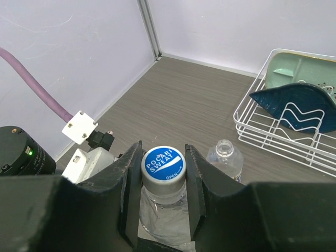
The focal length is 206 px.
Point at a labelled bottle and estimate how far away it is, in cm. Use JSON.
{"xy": [225, 158], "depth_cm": 36.0}
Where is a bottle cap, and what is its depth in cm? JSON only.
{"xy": [163, 164], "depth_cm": 12.8}
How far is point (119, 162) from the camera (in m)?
0.107
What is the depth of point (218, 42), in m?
0.739
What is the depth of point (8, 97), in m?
0.555
